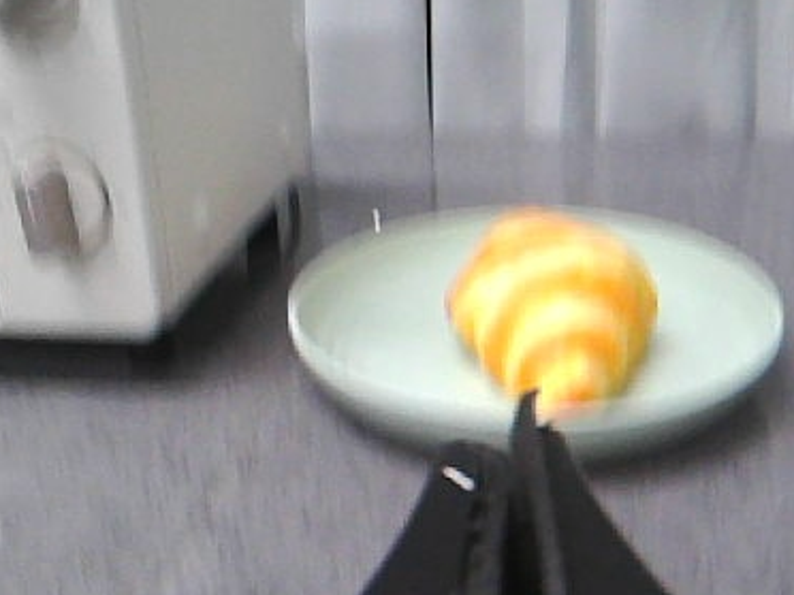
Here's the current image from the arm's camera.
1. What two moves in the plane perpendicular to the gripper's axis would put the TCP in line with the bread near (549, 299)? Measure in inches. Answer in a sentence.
In the gripper's frame, pointing the fingers straight at the bread near (549, 299) calls for a shift of 0.9 in right and 3.4 in down.
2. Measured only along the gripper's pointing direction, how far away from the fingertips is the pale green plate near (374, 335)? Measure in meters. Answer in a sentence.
Only counting the approach direction, the pale green plate near (374, 335) is forward of the fingertip plane by 0.295 m.
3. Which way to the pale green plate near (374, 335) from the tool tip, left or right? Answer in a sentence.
Horizontally, the pale green plate near (374, 335) is offset from the gripper to the left.
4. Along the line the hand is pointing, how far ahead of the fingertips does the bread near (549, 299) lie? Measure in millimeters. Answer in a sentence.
Projected onto the approach axis, the distance from the fingertips to the bread near (549, 299) comes to 253 mm.
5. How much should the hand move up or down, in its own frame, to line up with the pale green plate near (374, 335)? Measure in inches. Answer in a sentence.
The TCP, moving up or down in gripper coordinates to center on the pale green plate near (374, 335), needs to go 4.8 in down.
